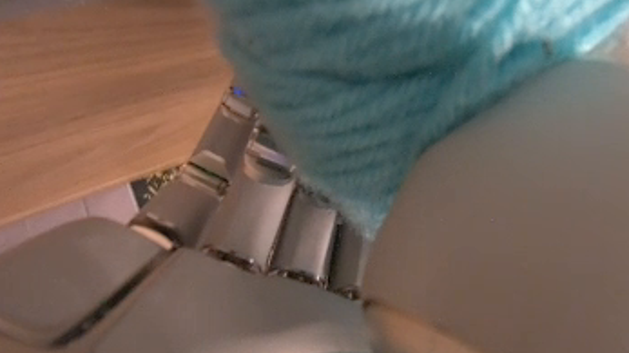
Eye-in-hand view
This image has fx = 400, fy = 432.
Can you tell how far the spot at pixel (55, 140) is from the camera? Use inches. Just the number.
15.3
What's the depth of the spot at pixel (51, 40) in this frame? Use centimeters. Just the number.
30.6
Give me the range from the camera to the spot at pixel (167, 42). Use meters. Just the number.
0.356
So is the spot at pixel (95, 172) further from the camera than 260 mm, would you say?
yes
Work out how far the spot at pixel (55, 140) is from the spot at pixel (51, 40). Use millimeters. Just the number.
113
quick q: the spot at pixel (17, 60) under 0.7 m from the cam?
yes
